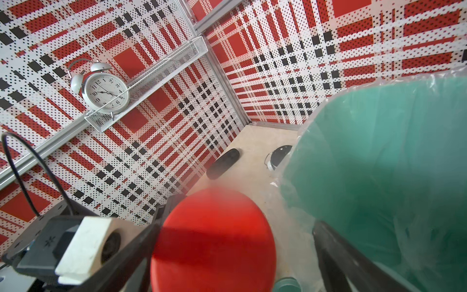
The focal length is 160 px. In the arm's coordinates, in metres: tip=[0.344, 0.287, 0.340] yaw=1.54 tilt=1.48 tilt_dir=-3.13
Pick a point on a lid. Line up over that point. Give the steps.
Lid: at (214, 240)
Spot straight below the gripper: (236, 236)
Offset right in the picture ≈ -0.005 m
Offset up in the picture ≈ -0.008 m
Picture right, in the arm's axes = (cos(yaw), sin(yaw)) = (cos(1.54), sin(1.54)) = (0.031, 1.000)
Picture up, in the arm's axes = (-sin(yaw), cos(yaw)) = (-1.000, 0.031)
Move = offset right · picture right + offset up · picture up = -0.005 · (0.031, 1.000) + (-0.008) · (-1.000, 0.031) = (0.008, -0.005) m
New position = tip + move = (0.344, 0.287) + (0.008, -0.005) = (0.352, 0.282) m
Distance to move = √(0.008² + (-0.005)²) = 0.009 m
Lined up already (within 0.02 m)? 0.009 < 0.02, so yes
